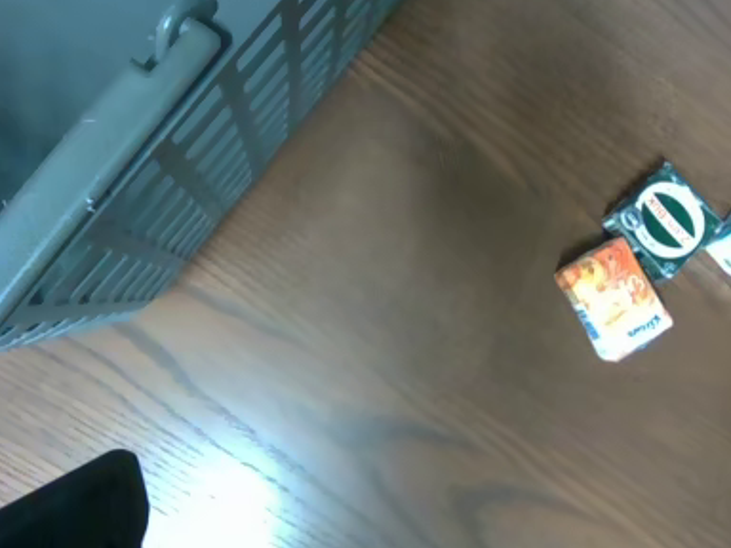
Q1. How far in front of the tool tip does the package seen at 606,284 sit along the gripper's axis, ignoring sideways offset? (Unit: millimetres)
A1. 310 mm.

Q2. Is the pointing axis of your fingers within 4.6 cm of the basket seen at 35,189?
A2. No.

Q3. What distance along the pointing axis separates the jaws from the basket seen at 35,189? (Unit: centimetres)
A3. 9.3 cm.

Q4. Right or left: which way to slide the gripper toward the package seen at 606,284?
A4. Right.

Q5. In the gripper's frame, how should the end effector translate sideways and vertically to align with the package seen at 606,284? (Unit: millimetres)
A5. Right by 116 mm, down by 126 mm.

